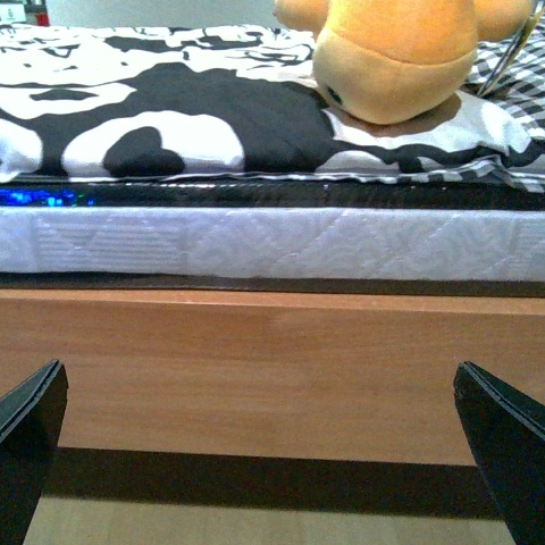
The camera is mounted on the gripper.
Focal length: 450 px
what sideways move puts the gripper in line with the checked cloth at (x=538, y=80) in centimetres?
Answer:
24.3 centimetres to the right
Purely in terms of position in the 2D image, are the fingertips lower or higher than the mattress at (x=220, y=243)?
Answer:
lower
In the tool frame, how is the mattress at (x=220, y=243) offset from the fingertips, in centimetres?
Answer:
0.8 centimetres to the left, 6.7 centimetres down, 20.9 centimetres forward
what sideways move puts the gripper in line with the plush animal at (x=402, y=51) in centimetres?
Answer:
10.7 centimetres to the right
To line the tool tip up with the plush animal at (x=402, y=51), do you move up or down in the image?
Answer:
up
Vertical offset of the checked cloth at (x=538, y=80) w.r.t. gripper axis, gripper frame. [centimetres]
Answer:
2.8 centimetres up
